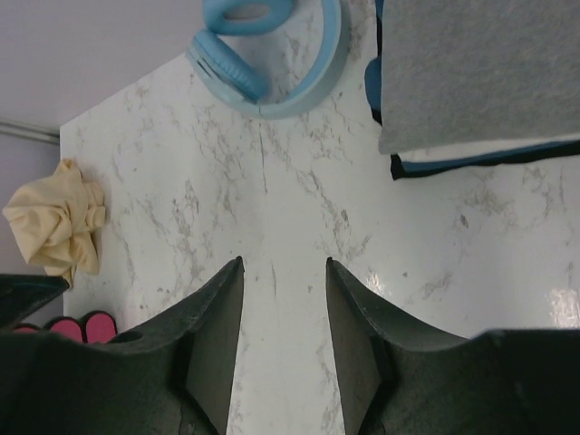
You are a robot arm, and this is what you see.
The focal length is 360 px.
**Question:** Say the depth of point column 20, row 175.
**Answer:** 79.7 cm

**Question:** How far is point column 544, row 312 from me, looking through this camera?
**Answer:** 30.9 cm

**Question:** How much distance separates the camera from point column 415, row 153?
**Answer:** 32.9 cm

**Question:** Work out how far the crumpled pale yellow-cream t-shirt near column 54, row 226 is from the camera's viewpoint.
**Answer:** 62.8 cm

